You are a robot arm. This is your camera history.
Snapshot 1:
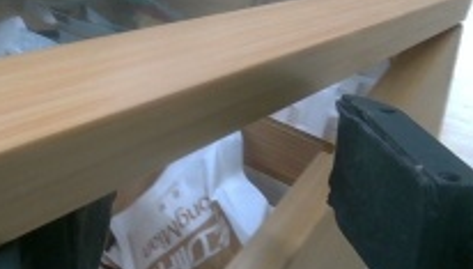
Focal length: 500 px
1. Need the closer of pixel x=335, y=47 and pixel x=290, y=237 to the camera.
pixel x=335, y=47
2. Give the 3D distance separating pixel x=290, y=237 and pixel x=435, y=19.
96 mm
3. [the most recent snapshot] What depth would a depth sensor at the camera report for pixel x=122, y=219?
184 mm
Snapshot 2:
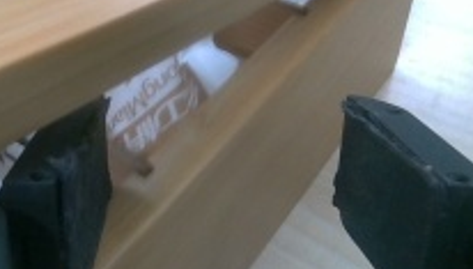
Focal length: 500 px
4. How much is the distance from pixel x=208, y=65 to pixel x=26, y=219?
87 mm
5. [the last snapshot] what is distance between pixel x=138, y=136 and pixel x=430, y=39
169 mm
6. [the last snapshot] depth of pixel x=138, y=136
150 mm
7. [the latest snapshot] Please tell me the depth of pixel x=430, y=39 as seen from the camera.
255 mm
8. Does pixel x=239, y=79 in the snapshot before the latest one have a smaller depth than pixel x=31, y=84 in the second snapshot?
no
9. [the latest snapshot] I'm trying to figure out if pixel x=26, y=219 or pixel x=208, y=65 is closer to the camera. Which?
pixel x=26, y=219
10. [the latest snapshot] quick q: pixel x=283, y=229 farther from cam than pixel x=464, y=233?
yes
